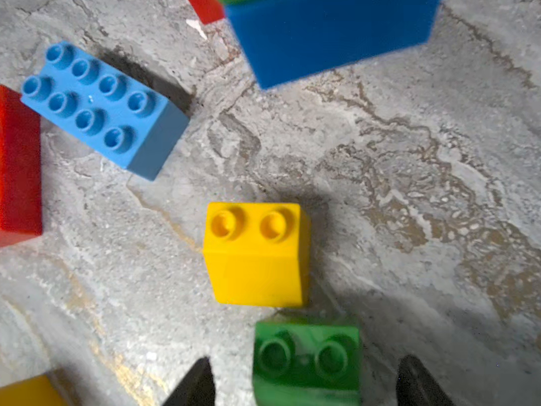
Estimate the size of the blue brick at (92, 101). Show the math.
Physical span ≈ 6.6 cm
Edge pixels: (41, 70), (171, 149)
Span in the image = sqrt((171 - 41)^2 + (149 - 70)^2) = 152 px
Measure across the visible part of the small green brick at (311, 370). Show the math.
Physical span ≈ 3.1 cm
Edge pixels: (253, 366), (359, 374)
Span in the image = sqrt((359 - 253)^2 + (374 - 366)^2) = 106 px
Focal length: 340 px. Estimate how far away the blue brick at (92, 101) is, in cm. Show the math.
Depth = focal length * physical span / span in the image = 340 * 6.6 / 152 = 14.8 cm
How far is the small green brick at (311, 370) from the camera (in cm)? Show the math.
Depth = focal length * physical span / span in the image = 340 * 3.1 / 106 = 9.9 cm
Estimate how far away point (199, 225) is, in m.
0.14
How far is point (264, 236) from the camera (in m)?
0.11
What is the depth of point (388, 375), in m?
0.12
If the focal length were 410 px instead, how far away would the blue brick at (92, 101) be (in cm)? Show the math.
Depth = focal length * physical span / span in the image = 410 * 6.6 / 152 = 17.8 cm
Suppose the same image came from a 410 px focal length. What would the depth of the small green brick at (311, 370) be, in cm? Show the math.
Depth = focal length * physical span / span in the image = 410 * 3.1 / 106 = 12.0 cm
